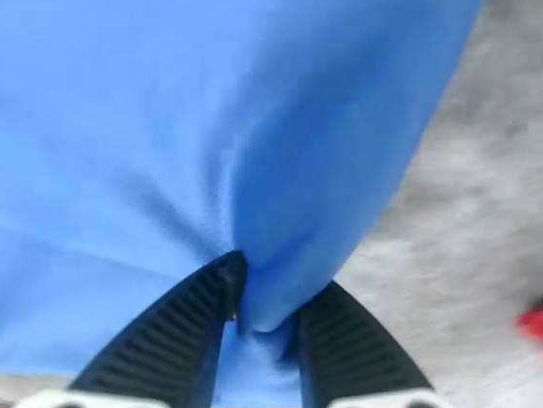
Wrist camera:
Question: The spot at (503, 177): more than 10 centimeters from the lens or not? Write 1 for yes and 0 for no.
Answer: 1

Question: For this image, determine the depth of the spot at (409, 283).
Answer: 17.6 centimeters

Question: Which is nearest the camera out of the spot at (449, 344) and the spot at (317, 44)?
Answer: the spot at (317, 44)

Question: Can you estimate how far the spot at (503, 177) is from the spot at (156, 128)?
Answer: 11.0 centimeters

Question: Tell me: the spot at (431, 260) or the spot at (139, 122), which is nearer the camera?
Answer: the spot at (139, 122)

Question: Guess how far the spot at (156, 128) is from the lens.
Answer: 13.2 centimeters

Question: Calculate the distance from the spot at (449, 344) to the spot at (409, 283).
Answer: 5.0 centimeters

